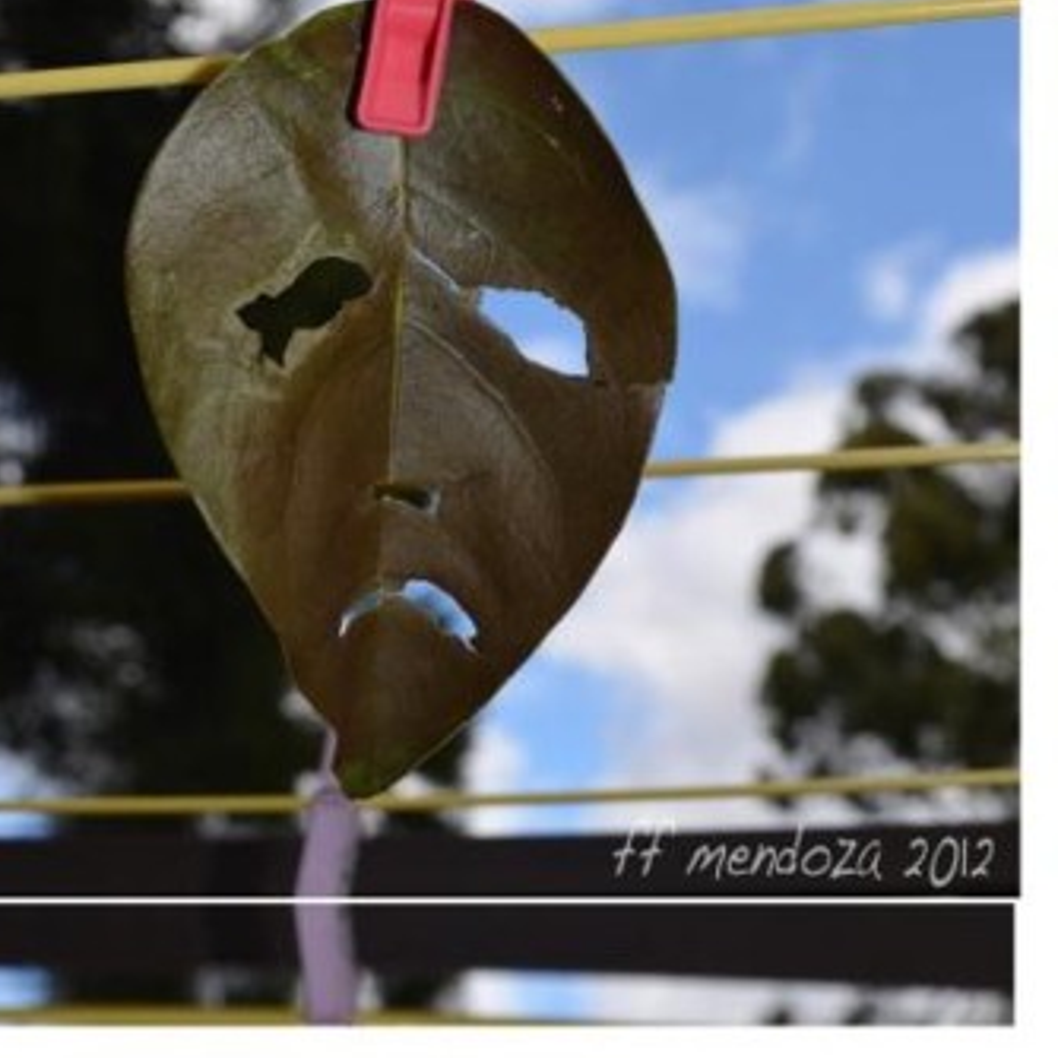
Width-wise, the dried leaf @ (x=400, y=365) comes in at 7 centimetres.
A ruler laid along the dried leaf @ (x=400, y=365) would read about 10 centimetres.
